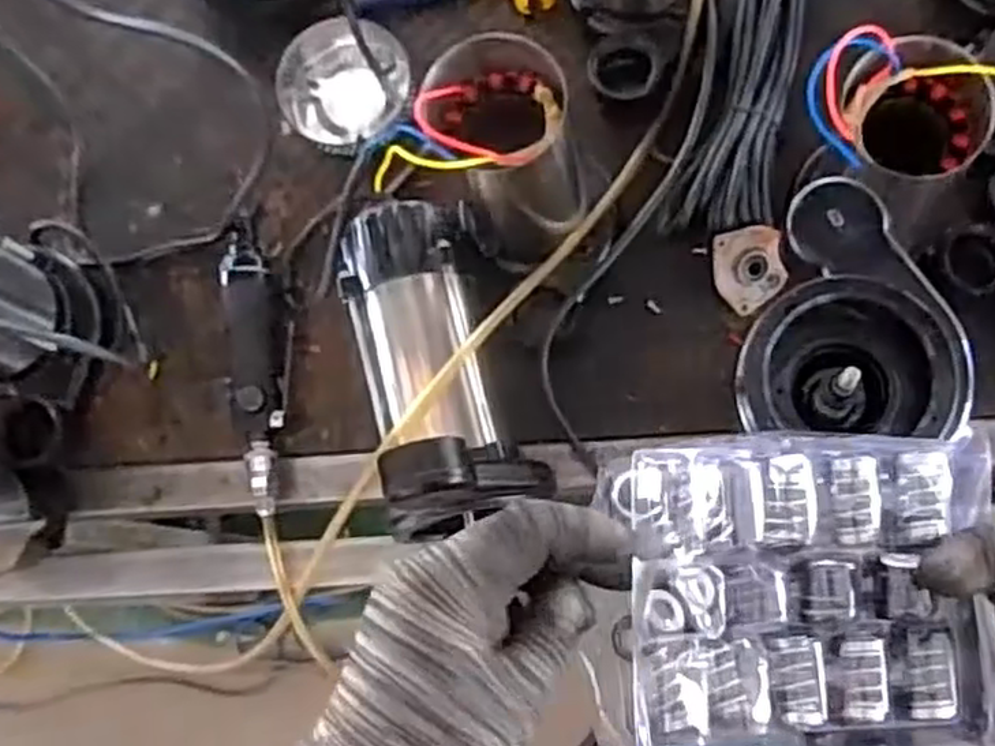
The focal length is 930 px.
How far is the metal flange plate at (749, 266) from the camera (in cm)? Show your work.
Opposite edges: (749, 225), (749, 318)
True size across the line of sight: about 7.0 cm
Size in the image = 318 - 225 = 93 px
Depth = focal length * true size / size in the image = 930 * 7.0 / 93 = 70.0 cm
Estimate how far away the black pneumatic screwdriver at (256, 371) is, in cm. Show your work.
Opposite edges: (245, 224), (271, 517)
True size across the line of sight: about 23.1 cm
Size in the image = sqrt((271 - 245)^2 + (517 - 224)^2) = 294 px
Depth = focal length * true size / size in the image = 930 * 23.1 / 294 = 73.1 cm
